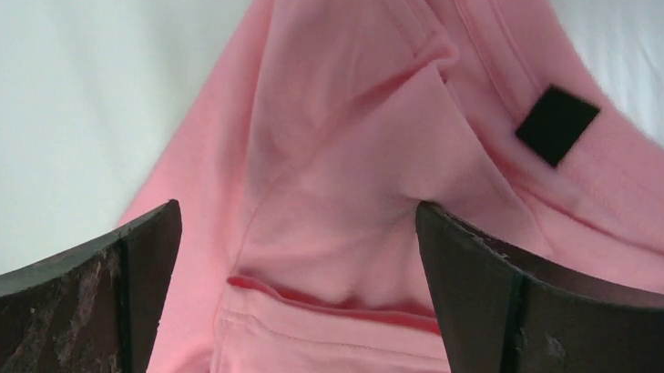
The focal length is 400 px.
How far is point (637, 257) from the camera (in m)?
0.123
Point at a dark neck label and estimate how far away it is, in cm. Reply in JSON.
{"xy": [557, 125], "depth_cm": 12.0}
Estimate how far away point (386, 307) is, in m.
0.164
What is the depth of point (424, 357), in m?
0.163
